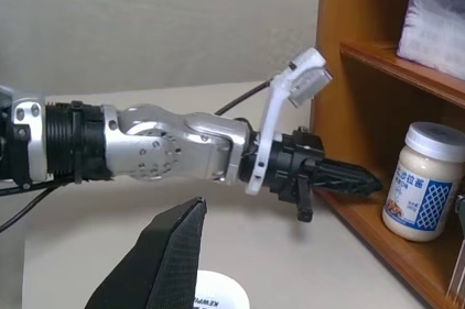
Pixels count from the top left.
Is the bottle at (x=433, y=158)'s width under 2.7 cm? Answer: no
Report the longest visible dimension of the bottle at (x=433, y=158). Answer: 10.0 cm end to end.
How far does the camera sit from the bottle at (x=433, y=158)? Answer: Approximately 33.9 cm.
